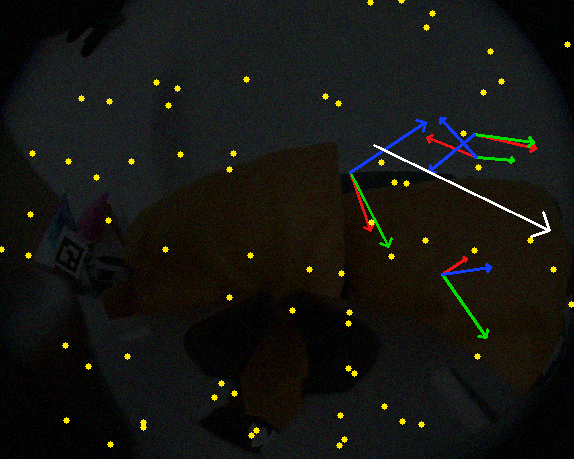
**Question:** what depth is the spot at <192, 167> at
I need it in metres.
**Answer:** 0.336

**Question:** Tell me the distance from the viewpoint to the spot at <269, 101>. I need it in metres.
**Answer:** 0.251

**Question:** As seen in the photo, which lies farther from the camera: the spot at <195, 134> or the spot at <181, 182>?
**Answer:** spot at <181, 182>

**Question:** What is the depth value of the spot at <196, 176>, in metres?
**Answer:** 0.351

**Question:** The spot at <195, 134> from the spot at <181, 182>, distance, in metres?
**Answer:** 0.162

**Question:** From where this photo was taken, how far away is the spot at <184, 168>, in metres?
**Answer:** 0.338

